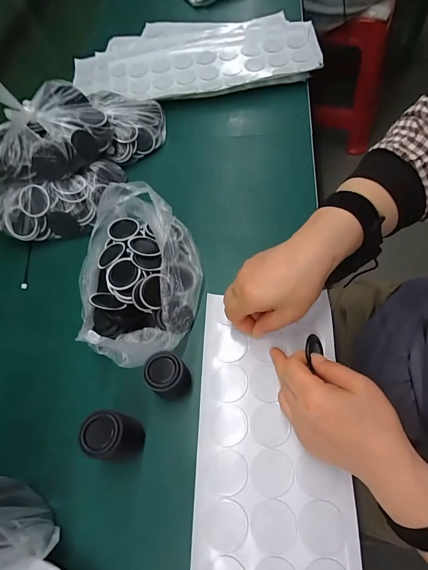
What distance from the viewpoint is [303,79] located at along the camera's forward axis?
0.552 meters

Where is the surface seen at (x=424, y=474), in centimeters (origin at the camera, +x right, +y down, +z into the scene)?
(15.4, 13.9, 20.6)

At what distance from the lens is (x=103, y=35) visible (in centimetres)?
115.4

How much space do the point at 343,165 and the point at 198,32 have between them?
3.286 ft

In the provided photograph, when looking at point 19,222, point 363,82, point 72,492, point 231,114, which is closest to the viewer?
point 72,492

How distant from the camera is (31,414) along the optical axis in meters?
0.364

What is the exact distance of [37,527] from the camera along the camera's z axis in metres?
0.250

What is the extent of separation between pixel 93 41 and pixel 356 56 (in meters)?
0.954

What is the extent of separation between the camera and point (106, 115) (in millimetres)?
487

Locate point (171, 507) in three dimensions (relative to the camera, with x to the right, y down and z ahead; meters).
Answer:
(-0.046, 0.248, 0.330)

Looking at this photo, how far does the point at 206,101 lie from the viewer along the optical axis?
0.557m

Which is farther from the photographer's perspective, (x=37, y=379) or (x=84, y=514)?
(x=37, y=379)

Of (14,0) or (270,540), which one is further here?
(14,0)

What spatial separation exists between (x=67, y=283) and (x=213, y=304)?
0.204 meters

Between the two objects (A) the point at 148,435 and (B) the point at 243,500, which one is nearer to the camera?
(B) the point at 243,500

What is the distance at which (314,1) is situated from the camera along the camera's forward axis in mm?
1069

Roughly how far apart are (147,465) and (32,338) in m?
0.212

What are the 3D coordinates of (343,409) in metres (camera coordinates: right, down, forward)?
(0.101, 0.098, 0.228)

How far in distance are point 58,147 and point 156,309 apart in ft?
0.774

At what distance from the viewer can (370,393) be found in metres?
0.234

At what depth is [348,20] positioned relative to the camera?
43.31 inches

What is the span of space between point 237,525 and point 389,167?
36.0 cm

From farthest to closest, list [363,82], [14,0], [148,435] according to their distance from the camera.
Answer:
[363,82] > [14,0] > [148,435]
